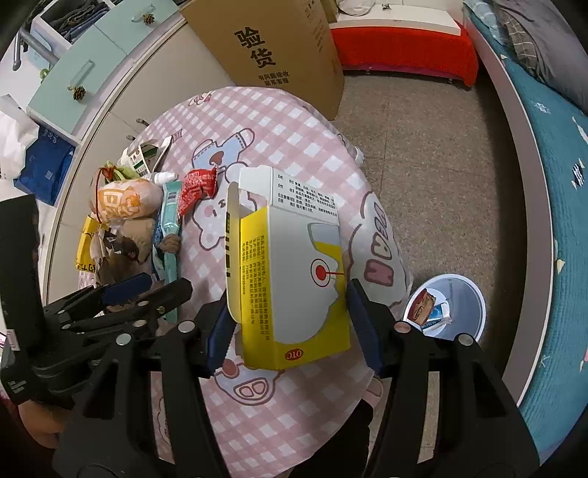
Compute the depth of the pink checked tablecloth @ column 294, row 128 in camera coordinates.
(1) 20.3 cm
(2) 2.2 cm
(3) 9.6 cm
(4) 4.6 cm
(1)
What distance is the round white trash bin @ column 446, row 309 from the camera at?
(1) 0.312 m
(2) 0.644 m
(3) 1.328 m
(2)
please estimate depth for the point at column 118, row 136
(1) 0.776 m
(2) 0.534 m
(2)
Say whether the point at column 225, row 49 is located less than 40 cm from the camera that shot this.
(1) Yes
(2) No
(2)
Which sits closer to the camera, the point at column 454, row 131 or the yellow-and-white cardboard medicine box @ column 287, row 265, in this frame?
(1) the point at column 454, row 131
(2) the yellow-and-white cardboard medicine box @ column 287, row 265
(2)
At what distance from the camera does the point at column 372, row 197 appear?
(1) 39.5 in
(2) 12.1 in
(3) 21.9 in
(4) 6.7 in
(4)
